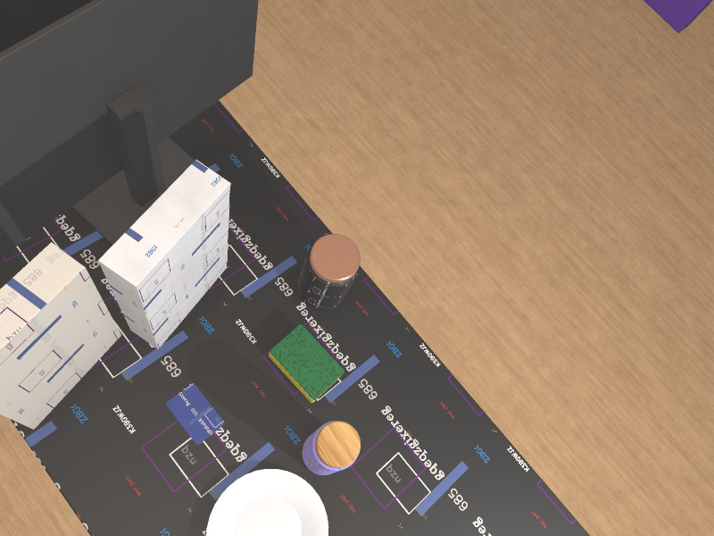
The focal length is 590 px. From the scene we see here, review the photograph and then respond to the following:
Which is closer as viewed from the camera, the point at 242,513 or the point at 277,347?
the point at 242,513

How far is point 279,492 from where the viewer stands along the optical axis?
93.5 cm

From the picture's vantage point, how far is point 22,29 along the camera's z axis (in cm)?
106.4

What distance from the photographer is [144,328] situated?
901mm

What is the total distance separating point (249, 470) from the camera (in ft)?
3.099

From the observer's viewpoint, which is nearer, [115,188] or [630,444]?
[115,188]

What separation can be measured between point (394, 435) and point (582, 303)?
1533mm

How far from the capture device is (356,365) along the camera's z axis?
104.7cm

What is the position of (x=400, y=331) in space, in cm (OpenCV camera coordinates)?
(7.9, 11.7, 108.9)

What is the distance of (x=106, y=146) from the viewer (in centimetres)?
89.3

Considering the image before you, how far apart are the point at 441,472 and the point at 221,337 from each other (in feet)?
1.440

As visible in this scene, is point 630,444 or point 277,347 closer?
point 277,347

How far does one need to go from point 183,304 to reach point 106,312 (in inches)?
4.93

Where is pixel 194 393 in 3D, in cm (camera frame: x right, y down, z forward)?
(-26.6, 20.5, 97.0)

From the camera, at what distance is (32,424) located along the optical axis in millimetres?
882

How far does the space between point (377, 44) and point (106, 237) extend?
1.881 metres

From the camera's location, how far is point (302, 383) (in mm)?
981
